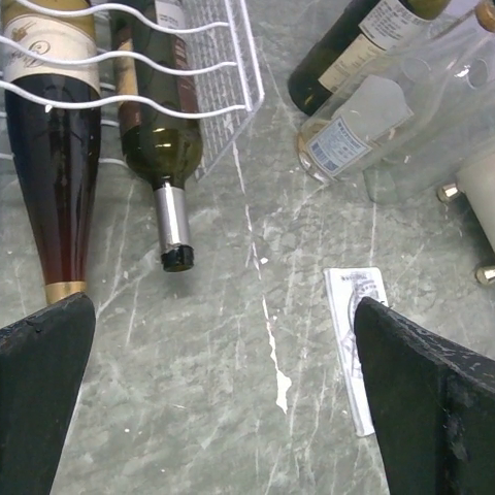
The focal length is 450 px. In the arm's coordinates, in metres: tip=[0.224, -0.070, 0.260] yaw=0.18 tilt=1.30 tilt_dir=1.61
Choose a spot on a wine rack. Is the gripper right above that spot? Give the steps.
Wine rack: at (216, 33)
Spot straight below the gripper: (96, 374)
Gap right in the image ≈ 0.050 m
Gap up in the image ≈ 0.291 m
Image right, in the arm's axes = (cos(yaw), sin(yaw)) = (cos(0.18), sin(0.18)) = (0.984, 0.179)
Image up, in the arm's axes = (-sin(yaw), cos(yaw)) = (-0.179, 0.984)
Move = gap right * image right + gap up * image up = 0.050 * (0.984, 0.179) + 0.291 * (-0.179, 0.984) = (-0.003, 0.295) m
Target = tip + move = (0.224, -0.070) + (-0.003, 0.295) = (0.221, 0.225) m
Length of the move = sqrt((-0.003)^2 + 0.295^2) = 0.295 m
Lined up (within 0.02 m)? 0.295 >= 0.02, so no
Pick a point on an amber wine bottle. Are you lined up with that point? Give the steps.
Amber wine bottle: at (161, 141)
Spot straight below the gripper: (96, 374)
Gap right in the image ≈ 0.019 m
Gap up in the image ≈ 0.189 m
Image right, in the arm's axes = (cos(yaw), sin(yaw)) = (cos(0.18), sin(0.18)) = (0.984, 0.179)
Image up, in the arm's axes = (-sin(yaw), cos(yaw)) = (-0.179, 0.984)
Move = gap right * image right + gap up * image up = 0.019 * (0.984, 0.179) + 0.189 * (-0.179, 0.984) = (-0.015, 0.189) m
Target = tip + move = (0.224, -0.070) + (-0.015, 0.189) = (0.209, 0.119) m
Length of the move = sqrt((-0.015)^2 + 0.189^2) = 0.190 m
Lined up (within 0.02 m)? 0.190 >= 0.02, so no
